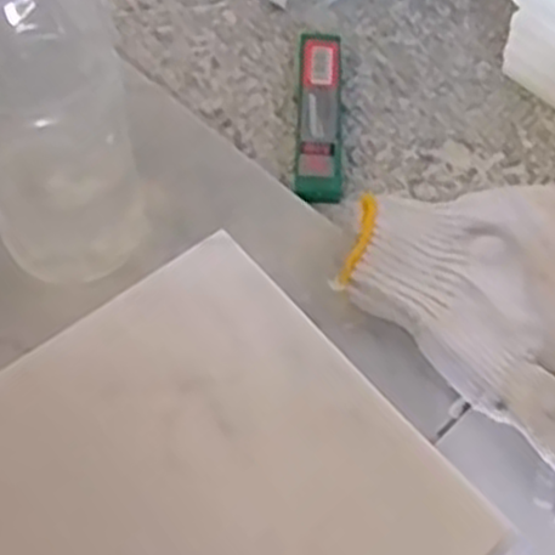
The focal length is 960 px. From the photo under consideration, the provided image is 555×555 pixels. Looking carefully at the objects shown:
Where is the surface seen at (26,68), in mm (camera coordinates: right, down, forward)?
(-92, -76, 345)

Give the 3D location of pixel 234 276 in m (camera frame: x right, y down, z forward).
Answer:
(-0.016, -0.001, 0.363)

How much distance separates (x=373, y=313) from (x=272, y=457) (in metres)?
0.117

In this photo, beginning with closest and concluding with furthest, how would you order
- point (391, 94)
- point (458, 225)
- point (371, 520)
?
1. point (371, 520)
2. point (458, 225)
3. point (391, 94)

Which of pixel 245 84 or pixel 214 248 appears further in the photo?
pixel 245 84

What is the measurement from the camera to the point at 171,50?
543 millimetres

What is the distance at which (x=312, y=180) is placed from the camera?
48.3 centimetres

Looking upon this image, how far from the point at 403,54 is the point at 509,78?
0.062 metres

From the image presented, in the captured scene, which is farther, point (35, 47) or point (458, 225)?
point (458, 225)

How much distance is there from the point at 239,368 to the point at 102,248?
11.9cm

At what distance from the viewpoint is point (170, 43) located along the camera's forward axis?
54.6 centimetres

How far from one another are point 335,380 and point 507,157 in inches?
8.44

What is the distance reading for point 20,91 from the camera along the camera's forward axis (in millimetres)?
352

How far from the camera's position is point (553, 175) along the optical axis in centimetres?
49.4

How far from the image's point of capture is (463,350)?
0.416 m

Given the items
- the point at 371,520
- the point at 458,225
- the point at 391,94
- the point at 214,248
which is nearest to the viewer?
the point at 371,520

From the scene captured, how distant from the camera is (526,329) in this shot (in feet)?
1.381

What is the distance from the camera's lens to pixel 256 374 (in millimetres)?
343

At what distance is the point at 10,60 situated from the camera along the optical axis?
34.1cm

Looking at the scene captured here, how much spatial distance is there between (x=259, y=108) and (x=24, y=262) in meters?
0.161

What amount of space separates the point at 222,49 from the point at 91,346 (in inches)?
10.02

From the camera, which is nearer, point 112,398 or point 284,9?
point 112,398

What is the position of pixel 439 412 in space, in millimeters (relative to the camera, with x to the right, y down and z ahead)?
(68, 57, 411)
